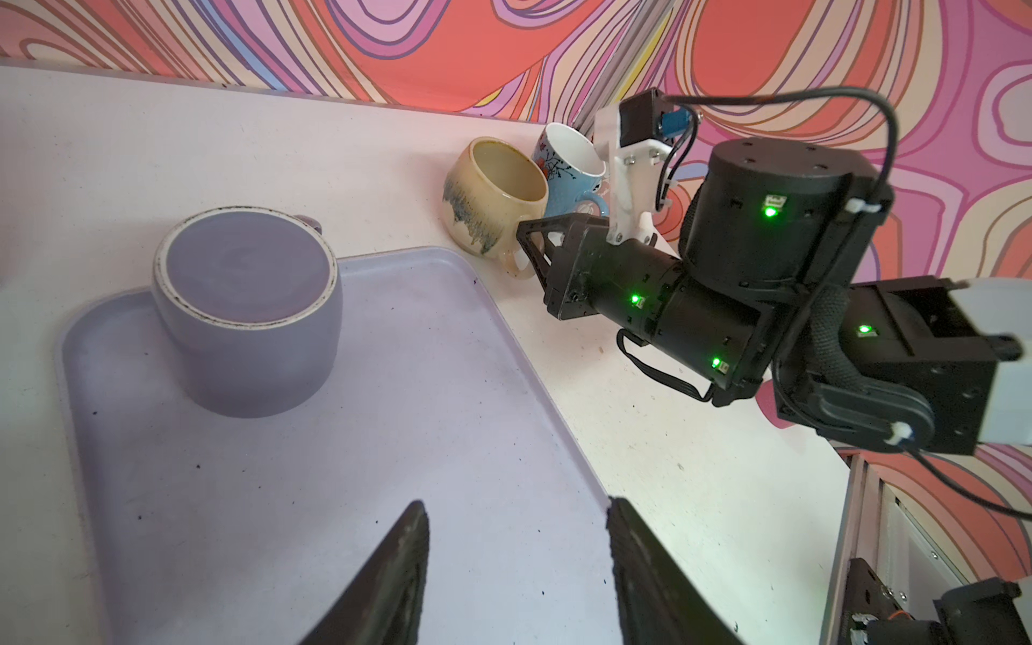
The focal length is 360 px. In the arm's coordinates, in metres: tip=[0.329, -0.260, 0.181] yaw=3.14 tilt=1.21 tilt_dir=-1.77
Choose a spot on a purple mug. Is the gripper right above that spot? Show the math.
Purple mug: pixel (251, 346)
Spot straight below the gripper: (382, 590)
Offset right in the picture ≈ -0.095 m
Offset up in the picture ≈ 0.080 m
Picture right, in the arm's axes = (cos(yaw), sin(yaw)) = (cos(3.14), sin(3.14)) = (-1.000, 0.002)
Picture up, in the arm's axes = (-sin(yaw), cos(yaw)) = (-0.002, -1.000)
Move = offset right × picture right + offset up × picture up = -0.095 × (-1.000, 0.002) + 0.080 × (-0.002, -1.000) = (0.095, -0.080) m
Target = tip + move = (0.329, -0.260) + (0.095, -0.080) = (0.424, -0.340) m
Distance to move = √(0.095² + (-0.080)²) = 0.124 m
Lined up (within 0.02 m)? 0.124 ≥ 0.02, so no
